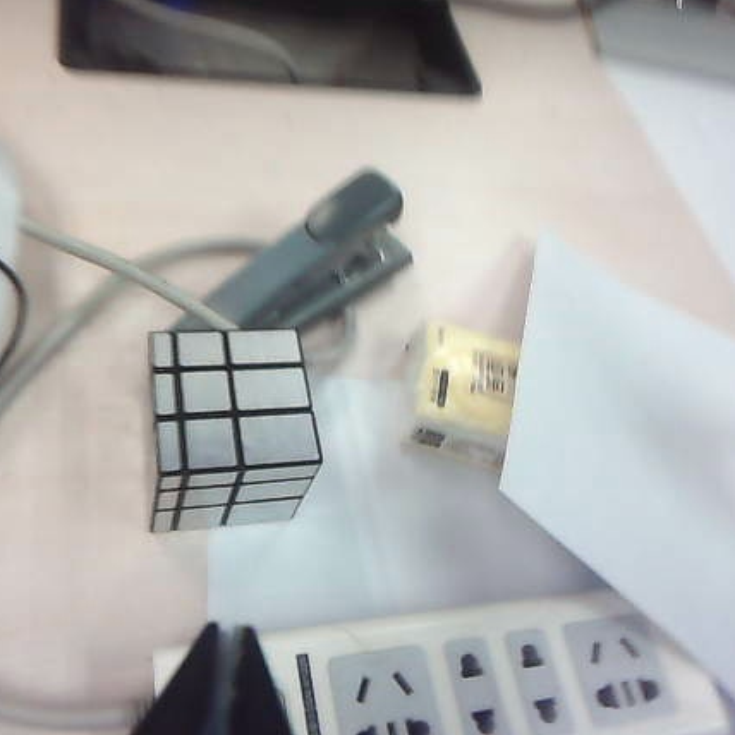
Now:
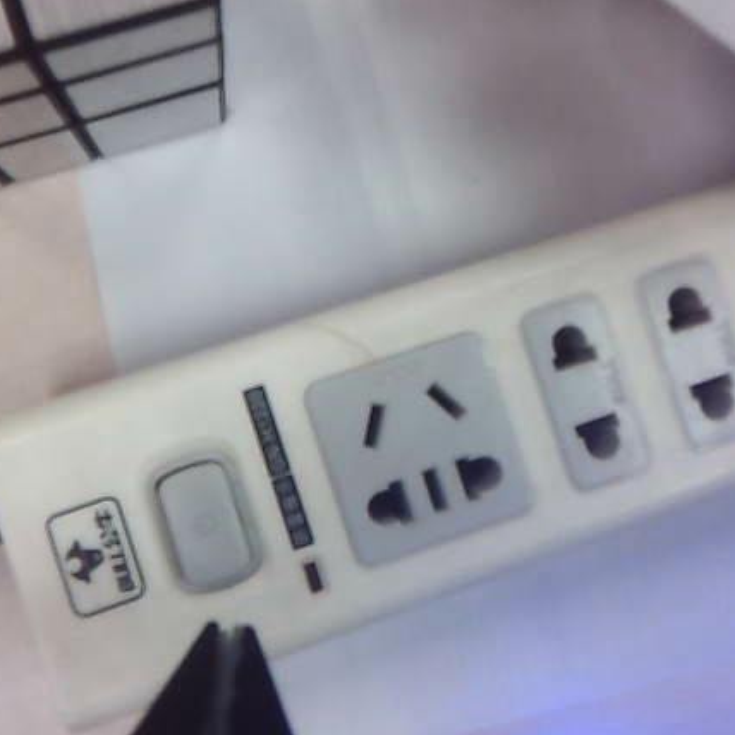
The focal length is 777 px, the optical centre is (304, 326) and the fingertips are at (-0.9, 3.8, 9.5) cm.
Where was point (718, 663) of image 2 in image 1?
out of view
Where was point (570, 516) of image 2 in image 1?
out of view
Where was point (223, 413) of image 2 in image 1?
[284, 665]
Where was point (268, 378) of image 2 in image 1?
[310, 651]
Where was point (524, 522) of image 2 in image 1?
out of view
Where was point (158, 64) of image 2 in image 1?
[283, 483]
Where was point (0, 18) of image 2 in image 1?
[233, 452]
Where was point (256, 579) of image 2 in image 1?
out of view
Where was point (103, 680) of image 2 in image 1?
out of view
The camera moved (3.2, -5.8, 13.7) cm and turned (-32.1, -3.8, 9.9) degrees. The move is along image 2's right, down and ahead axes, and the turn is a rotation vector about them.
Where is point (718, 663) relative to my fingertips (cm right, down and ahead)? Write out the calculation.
In image 1: out of view, so can't triangulate
Depth ~ 17.9 cm
Right of the camera = (x - centre x) * depth / focal length = (718 - 304) * 17.9 / 777 = 9.5 cm
Down from the camera = (y - centre y) * depth / focal length = (663 - 326) * 17.9 / 777 = 7.8 cm
From the fingertips = (right, down, depth) - fingertips = (9.5, 7.8, 17.9) - (-0.9, 3.8, 9.5) = (10.4, 4.0, 8.4) cm
Between the fingers? no
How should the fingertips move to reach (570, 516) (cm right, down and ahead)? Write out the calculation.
In image 1: out of view, so can't triangulate
Depth ~ 14.1 cm
Right of the camera = (x - centre x) * depth / focal length = (570 - 304) * 14.1 / 777 = 4.8 cm
Down from the camera = (y - centre y) * depth / focal length = (516 - 326) * 14.1 / 777 = 3.4 cm
From the fingertips = (right, down, depth) - fingertips = (4.8, 3.4, 14.1) - (-0.9, 3.8, 9.5) = (5.7, -0.4, 4.6) cm
Between the fingers? no
